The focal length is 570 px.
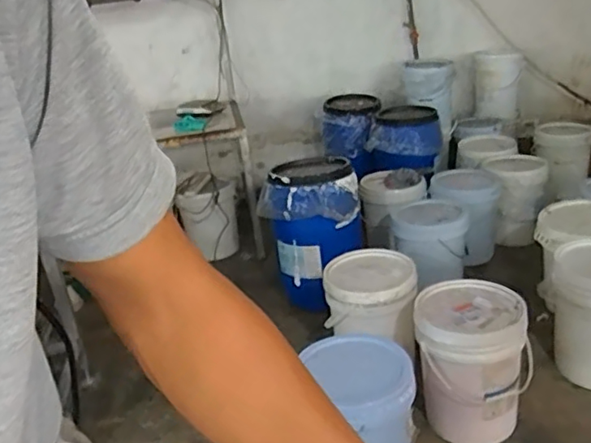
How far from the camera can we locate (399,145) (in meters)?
2.537

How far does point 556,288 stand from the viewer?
1.542 meters

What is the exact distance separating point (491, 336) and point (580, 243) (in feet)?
1.642

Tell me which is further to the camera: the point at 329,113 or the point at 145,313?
the point at 329,113

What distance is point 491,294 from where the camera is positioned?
1.508 metres

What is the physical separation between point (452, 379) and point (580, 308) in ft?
1.317

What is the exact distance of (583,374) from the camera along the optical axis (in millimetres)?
1568

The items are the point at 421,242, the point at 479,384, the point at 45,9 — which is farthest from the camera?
the point at 421,242

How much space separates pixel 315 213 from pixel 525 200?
35.29 inches

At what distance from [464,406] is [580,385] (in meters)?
0.399

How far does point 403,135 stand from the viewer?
2484mm

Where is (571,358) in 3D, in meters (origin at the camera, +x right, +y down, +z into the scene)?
(0.771, 0.382, 1.586)

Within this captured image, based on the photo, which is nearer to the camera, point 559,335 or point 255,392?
point 255,392

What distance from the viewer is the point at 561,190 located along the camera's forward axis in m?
2.348

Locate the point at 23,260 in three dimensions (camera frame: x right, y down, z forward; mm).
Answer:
(-127, 18, 268)

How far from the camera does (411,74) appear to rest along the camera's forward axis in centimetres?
277.8

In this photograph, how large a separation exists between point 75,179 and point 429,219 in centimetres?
178.1

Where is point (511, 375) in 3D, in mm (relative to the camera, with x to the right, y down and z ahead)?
(535, 382, 1409)

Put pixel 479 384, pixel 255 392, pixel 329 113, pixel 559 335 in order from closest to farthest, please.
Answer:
pixel 255 392 < pixel 479 384 < pixel 559 335 < pixel 329 113

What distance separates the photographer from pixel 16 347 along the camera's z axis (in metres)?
0.283

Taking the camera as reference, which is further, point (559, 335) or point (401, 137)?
point (401, 137)

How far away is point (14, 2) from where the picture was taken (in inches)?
9.14

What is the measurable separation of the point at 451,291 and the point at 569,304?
0.310 m
